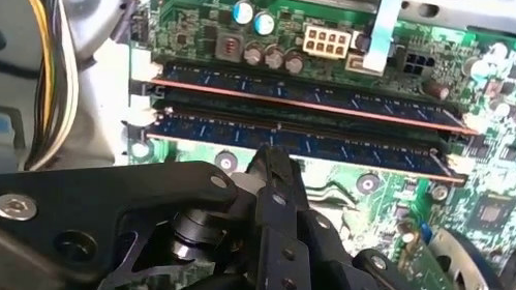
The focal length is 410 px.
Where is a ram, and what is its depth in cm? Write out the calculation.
Location: (296, 142)
Edge pixels: (161, 120), (448, 166)
Span in the image = √((448 - 161)² + (166 - 120)²) = 291 px
Actual span ≈ 13.0 cm
Distance from the camera = focal length · actual span / span in the image = 410 · 13.0 / 291 = 18.3 cm
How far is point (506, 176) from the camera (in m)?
0.21
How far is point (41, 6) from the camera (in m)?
0.17
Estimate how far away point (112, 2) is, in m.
0.18
